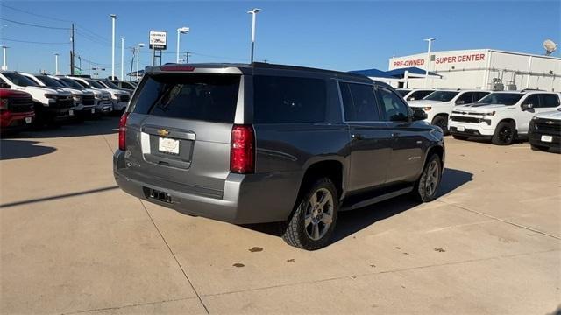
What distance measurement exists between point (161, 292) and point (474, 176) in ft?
25.5

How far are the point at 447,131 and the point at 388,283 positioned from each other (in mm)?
15417

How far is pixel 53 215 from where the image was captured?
5676 millimetres

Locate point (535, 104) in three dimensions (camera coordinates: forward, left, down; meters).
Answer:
(16.69, -8.74, -1.82)

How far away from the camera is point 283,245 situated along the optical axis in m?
5.08

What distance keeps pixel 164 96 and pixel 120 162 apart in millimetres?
875

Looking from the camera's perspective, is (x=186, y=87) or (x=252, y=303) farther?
(x=186, y=87)

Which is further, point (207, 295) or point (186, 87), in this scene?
point (186, 87)

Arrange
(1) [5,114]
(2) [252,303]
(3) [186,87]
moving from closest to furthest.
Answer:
1. (2) [252,303]
2. (3) [186,87]
3. (1) [5,114]

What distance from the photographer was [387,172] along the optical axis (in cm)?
615

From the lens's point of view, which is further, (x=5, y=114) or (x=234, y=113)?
(x=5, y=114)

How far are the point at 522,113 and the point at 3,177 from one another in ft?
50.3

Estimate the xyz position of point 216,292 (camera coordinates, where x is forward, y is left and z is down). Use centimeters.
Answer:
(389, 52, 108)

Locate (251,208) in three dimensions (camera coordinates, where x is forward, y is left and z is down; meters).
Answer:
(4.22, 0.26, 0.45)

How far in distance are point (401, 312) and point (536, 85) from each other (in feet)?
158

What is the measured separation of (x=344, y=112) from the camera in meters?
5.32

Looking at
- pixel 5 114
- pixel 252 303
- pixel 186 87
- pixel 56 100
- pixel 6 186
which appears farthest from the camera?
pixel 56 100

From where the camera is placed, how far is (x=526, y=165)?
38.2 ft

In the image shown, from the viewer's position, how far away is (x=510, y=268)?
15.8 feet

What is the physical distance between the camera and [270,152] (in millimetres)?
4262

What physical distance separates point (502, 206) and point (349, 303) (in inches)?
178

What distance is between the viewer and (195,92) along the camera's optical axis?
14.7 feet

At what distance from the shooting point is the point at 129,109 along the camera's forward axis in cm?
510
